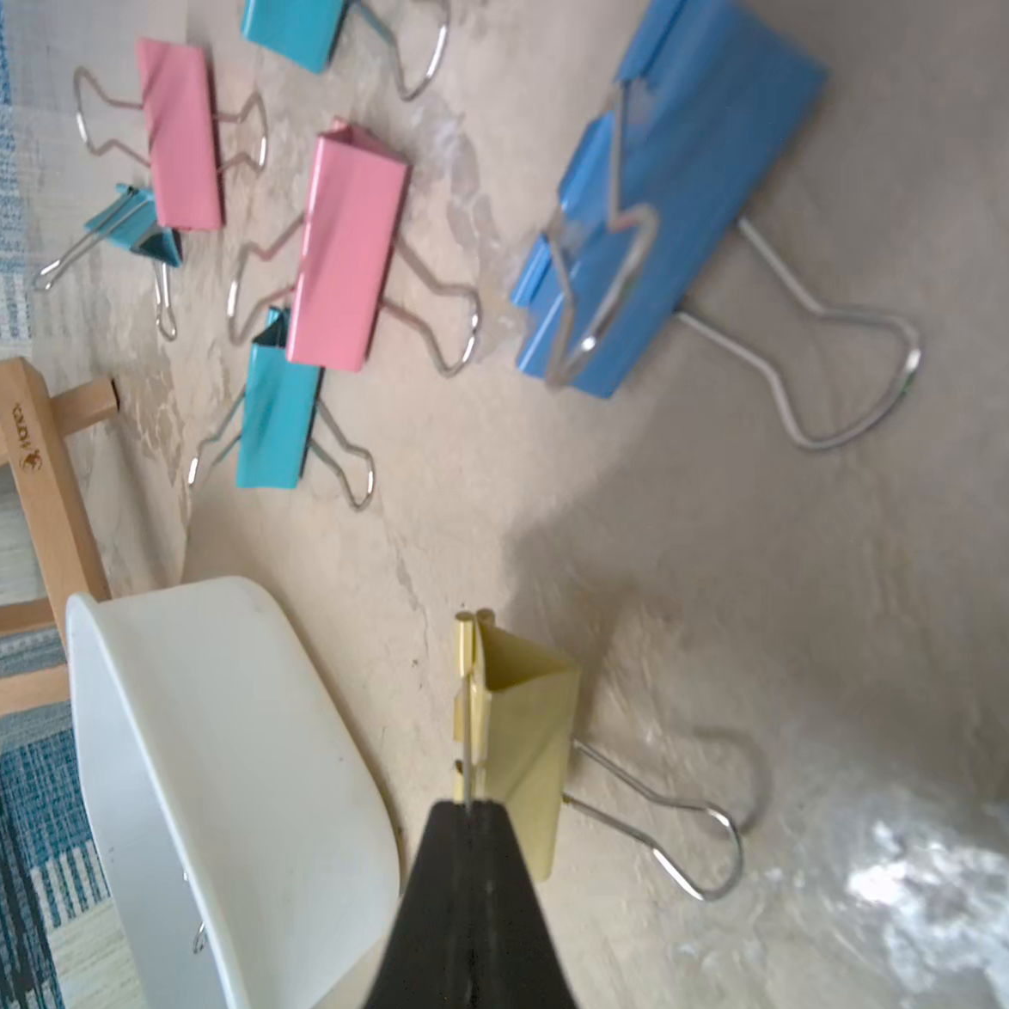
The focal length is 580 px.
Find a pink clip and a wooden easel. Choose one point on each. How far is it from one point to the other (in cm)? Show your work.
Pink clip: pixel (360, 177), depth ≈ 13.0 cm
Wooden easel: pixel (33, 424), depth ≈ 31.4 cm
Offset across the image ≈ 21.3 cm
Depth offset = 31.4 - 13.0 = 18.4 cm
Distance = √(offset across the image² + depth offset²) = √(21.3² + 18.4²) = 28.1 cm
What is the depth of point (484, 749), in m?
0.109
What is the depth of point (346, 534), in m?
0.192
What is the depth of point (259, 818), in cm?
17.3
